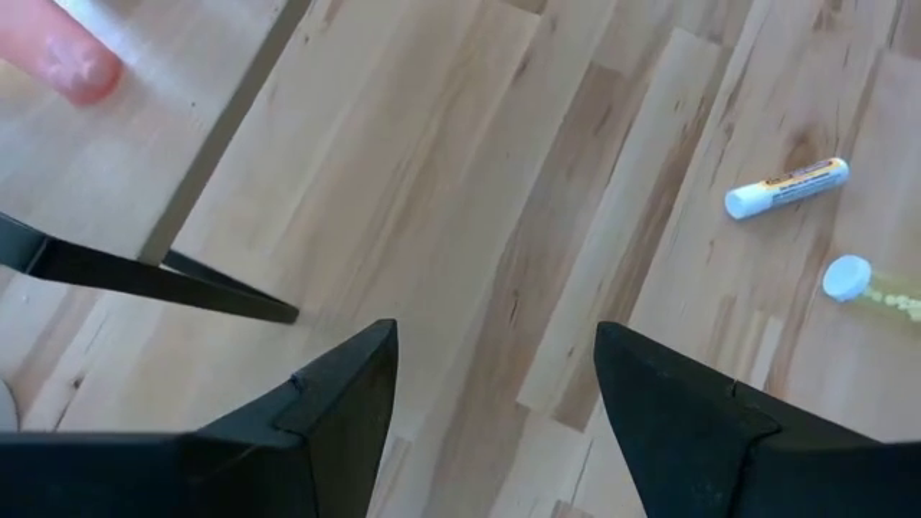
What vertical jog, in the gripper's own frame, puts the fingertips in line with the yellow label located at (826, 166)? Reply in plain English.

Shift 1.5 centimetres up to line up.

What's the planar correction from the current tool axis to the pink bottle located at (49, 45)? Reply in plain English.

Roughly 14.1 centimetres to the left and 7.0 centimetres up.

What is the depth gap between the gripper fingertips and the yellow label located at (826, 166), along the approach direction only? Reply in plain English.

The yellow label located at (826, 166) is 19.1 centimetres ahead.

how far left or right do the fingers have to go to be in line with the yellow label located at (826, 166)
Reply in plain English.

Probably 21.3 centimetres to the right.

